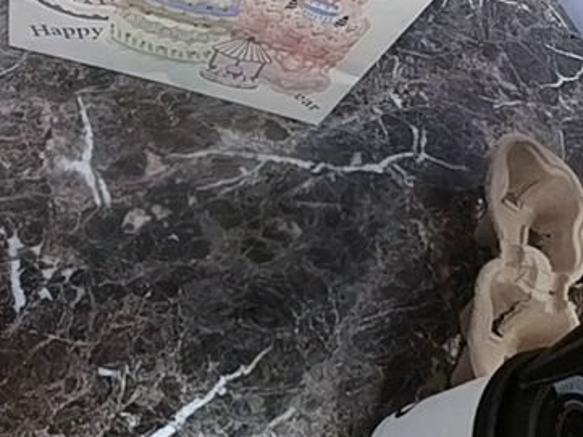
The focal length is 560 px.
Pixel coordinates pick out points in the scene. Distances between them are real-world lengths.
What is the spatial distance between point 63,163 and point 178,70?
3.47 inches

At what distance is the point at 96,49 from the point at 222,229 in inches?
5.05

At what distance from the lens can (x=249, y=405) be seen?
27.4 centimetres

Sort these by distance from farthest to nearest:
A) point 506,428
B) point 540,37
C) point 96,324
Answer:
point 540,37
point 96,324
point 506,428

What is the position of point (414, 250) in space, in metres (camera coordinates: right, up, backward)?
(0.081, -0.022, -0.360)

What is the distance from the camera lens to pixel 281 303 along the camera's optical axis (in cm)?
30.5

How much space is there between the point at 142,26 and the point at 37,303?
156 mm

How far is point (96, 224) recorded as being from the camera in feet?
0.91

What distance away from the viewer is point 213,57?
1.008 feet

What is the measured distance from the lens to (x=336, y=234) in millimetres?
339

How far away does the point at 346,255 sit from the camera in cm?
33.5

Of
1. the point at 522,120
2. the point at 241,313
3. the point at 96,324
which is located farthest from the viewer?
the point at 522,120

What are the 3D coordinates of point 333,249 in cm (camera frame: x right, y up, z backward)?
(2.5, -1.8, -33.4)

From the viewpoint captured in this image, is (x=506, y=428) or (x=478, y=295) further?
(x=478, y=295)

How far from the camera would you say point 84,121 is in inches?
11.73

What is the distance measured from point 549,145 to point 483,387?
339mm

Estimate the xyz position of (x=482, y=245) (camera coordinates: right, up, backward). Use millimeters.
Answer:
(138, -20, -386)

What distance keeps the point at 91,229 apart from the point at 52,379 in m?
0.08

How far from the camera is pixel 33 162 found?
27.6 cm

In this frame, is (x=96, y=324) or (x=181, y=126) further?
(x=181, y=126)

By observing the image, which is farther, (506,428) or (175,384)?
(175,384)

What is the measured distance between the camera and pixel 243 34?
291mm

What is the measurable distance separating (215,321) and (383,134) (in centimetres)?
18.8
